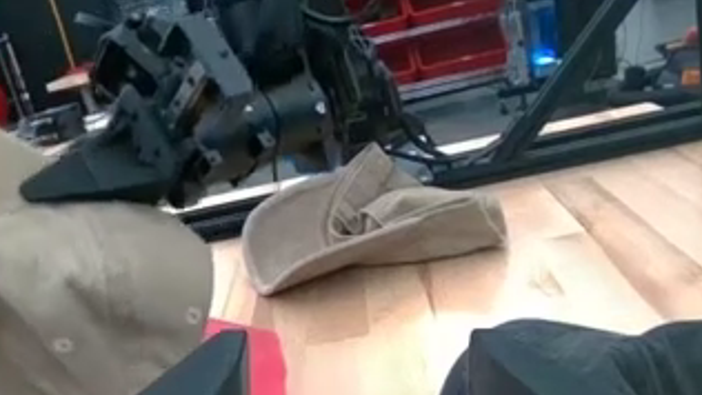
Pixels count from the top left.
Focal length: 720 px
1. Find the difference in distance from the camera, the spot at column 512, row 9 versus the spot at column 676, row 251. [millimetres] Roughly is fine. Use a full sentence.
The spot at column 512, row 9 sits deeper in the scene than the spot at column 676, row 251, by 3093 millimeters.
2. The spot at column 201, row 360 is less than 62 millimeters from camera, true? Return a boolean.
false
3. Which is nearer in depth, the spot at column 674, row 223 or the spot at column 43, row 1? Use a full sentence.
Of the spot at column 674, row 223 and the spot at column 43, row 1, the one in front from the camera's view is the spot at column 674, row 223.
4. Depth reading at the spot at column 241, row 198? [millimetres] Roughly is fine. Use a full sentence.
The distance from the camera to the spot at column 241, row 198 is 861 millimeters.
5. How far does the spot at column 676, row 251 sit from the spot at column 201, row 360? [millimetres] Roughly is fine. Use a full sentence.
Between the spot at column 201, row 360 and the spot at column 676, row 251, the distance is 522 millimeters.
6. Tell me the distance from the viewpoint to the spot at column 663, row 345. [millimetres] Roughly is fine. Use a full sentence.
The estimated depth of the spot at column 663, row 345 from the camera is 338 millimeters.
